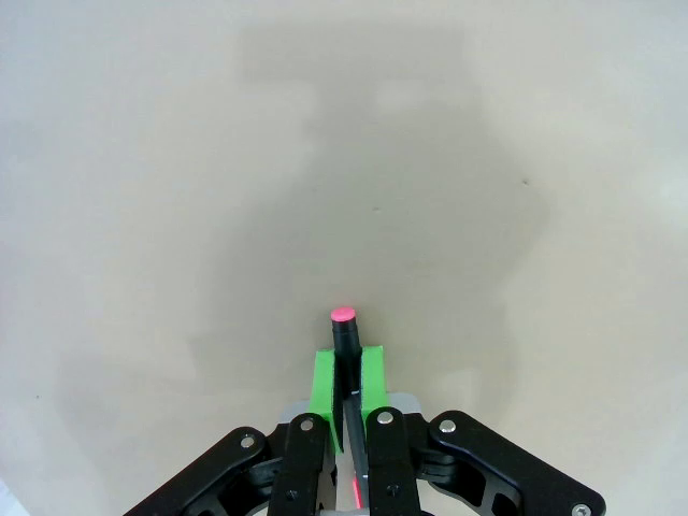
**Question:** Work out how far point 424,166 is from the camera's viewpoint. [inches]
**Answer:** Roughly 5.2 inches

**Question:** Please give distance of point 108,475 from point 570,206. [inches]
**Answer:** Roughly 11.7 inches

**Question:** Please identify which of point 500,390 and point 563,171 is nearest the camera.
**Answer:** Point 563,171

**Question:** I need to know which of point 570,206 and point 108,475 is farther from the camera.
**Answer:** Point 108,475

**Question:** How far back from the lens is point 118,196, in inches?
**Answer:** Roughly 5.3 inches

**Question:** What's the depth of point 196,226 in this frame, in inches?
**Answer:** Roughly 5.5 inches

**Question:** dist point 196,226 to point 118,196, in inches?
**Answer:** Roughly 1.4 inches

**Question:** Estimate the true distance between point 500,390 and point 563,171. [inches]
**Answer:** Roughly 4.0 inches

